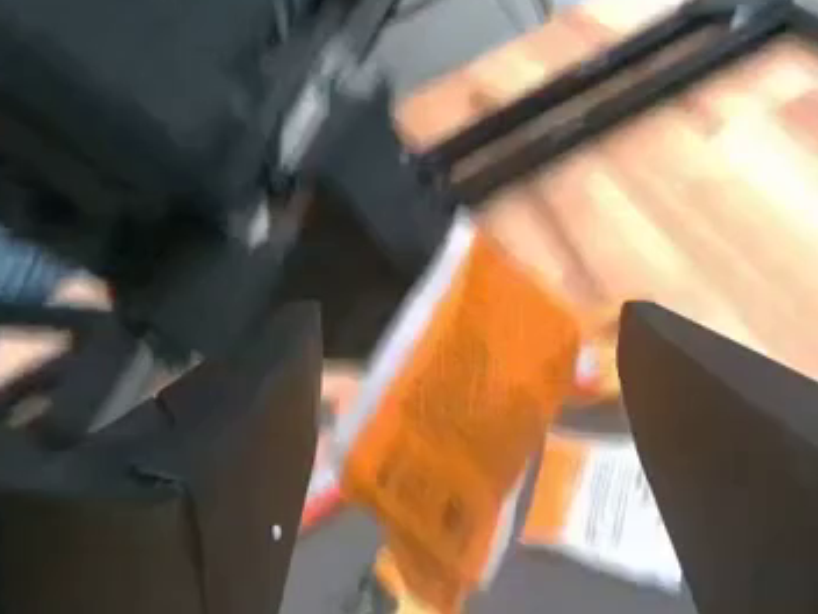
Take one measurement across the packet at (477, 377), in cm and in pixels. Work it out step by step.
Actual span: about 5.7 cm
Opposite edges: (389, 551), (529, 278)
Apparent span = sqrt((529 - 389)^2 + (551 - 278)^2) = 307 px
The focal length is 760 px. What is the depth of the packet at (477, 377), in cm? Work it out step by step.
Depth = focal length * actual span / apparent span = 760 * 5.7 / 307 = 14.1 cm
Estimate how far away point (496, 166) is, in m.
0.57
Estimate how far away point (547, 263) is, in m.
0.51
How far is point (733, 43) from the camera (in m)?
0.57
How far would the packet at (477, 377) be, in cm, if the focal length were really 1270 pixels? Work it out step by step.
Depth = focal length * actual span / apparent span = 1270 * 5.7 / 307 = 23.6 cm
